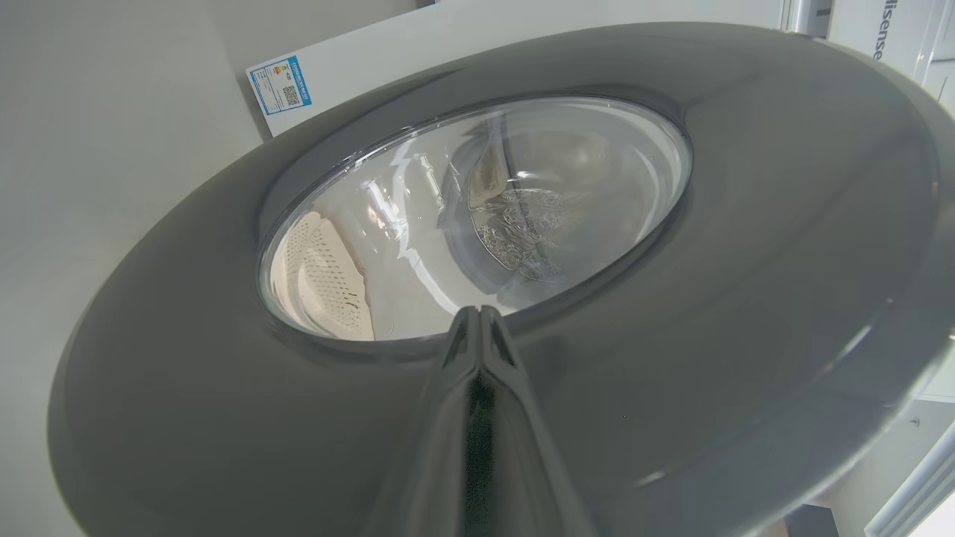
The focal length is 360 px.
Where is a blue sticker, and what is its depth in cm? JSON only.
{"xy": [280, 84], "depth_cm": 56.3}
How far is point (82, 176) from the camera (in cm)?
37.0
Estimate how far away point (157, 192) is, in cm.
43.2
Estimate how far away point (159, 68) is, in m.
0.429
